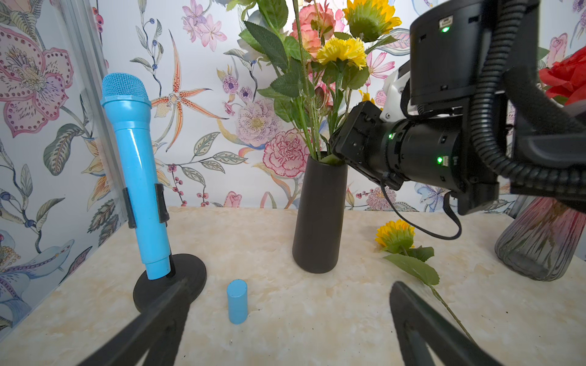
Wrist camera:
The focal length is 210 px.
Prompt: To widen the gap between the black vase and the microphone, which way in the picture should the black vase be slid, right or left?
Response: right

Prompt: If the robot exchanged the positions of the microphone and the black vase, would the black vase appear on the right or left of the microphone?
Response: left

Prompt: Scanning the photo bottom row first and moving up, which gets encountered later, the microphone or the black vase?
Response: the microphone

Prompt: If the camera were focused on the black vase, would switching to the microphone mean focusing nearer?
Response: yes

